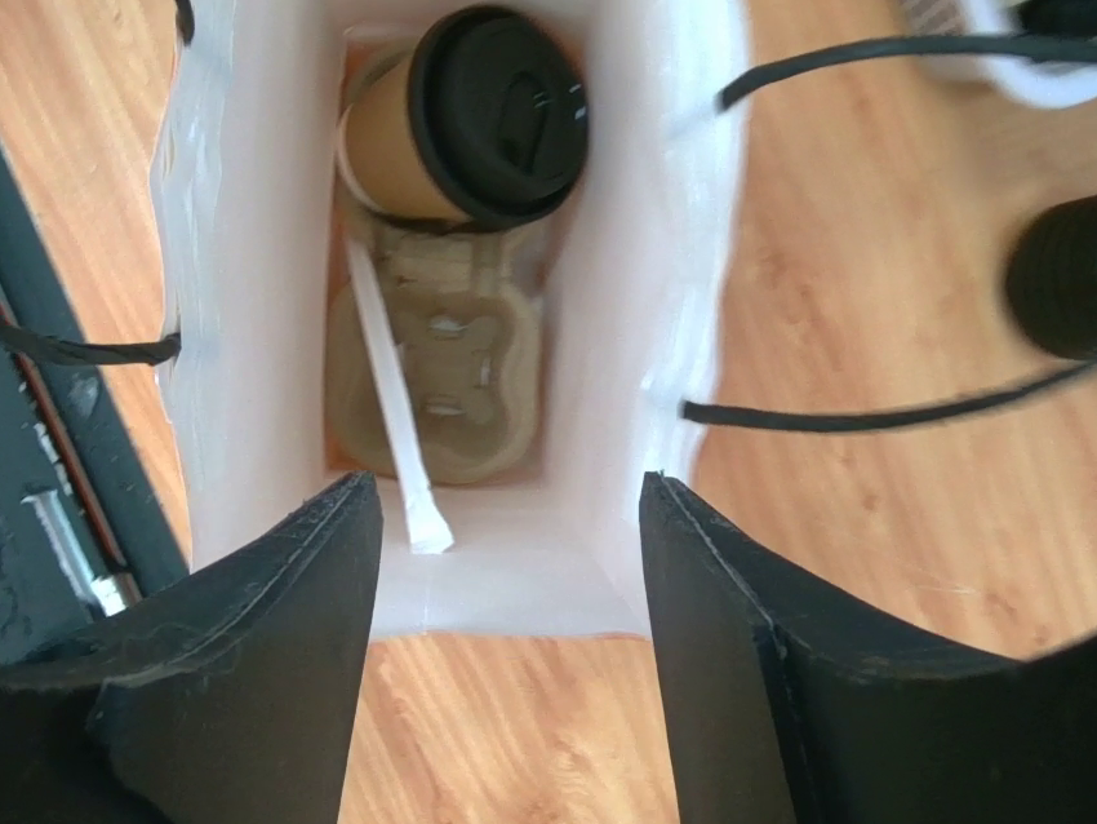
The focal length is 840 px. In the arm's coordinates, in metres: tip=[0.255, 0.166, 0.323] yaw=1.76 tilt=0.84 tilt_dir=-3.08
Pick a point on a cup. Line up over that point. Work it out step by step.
Cup: at (466, 124)
Spot straight below the gripper: (437, 403)
Error right in the picture ≈ 0.008 m
Error up in the picture ≈ 0.114 m
Picture right, in the arm's axes = (cos(yaw), sin(yaw)) = (cos(1.76), sin(1.76)) = (-0.188, 0.982)
Picture up, in the arm's axes = (-sin(yaw), cos(yaw)) = (-0.982, -0.188)
Move = error right × picture right + error up × picture up = 0.008 × (-0.188, 0.982) + 0.114 × (-0.982, -0.188) = (-0.113, -0.014) m
Goal = tip + move = (0.255, 0.166) + (-0.113, -0.014) = (0.142, 0.152) m
Length of the move = √((-0.113)² + (-0.014)²) = 0.114 m
Lined up before moving (within 0.02 m)? 0.114 ≥ 0.02, so no
